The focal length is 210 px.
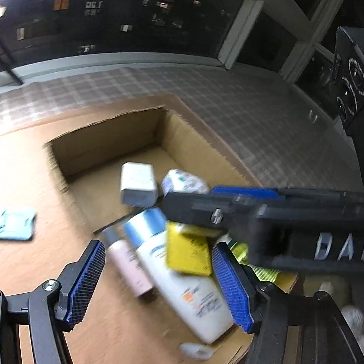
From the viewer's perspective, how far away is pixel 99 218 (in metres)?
0.203

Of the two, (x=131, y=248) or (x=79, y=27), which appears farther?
(x=79, y=27)

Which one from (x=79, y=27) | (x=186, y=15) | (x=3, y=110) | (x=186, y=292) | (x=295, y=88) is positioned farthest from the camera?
(x=295, y=88)

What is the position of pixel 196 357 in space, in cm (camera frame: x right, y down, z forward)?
(1.7, 14.9, 13.0)

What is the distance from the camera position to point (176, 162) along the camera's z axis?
289 mm

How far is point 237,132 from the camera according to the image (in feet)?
1.412

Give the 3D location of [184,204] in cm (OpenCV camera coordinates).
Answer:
(0.2, 1.1, 10.1)

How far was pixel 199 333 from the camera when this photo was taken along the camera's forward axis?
0.145 metres

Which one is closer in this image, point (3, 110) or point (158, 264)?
point (158, 264)

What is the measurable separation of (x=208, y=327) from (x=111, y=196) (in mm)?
170

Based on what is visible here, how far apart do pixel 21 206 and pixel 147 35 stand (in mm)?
532

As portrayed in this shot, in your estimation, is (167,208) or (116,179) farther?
(116,179)

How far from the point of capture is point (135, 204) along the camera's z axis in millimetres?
211

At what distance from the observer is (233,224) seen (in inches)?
3.12

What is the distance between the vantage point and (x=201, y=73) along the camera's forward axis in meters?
0.585

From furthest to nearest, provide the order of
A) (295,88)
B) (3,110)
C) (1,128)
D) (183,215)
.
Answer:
(295,88) → (3,110) → (1,128) → (183,215)

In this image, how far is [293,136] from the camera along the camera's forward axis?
570 mm

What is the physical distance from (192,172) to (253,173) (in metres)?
0.145

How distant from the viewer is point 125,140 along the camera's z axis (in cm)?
25.4

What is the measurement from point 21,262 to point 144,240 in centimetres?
12.9

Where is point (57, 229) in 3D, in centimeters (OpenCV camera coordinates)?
(-12.8, 4.9, 18.4)

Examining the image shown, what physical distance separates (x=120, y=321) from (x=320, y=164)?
2.151 feet

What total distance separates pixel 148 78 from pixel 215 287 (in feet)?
1.499
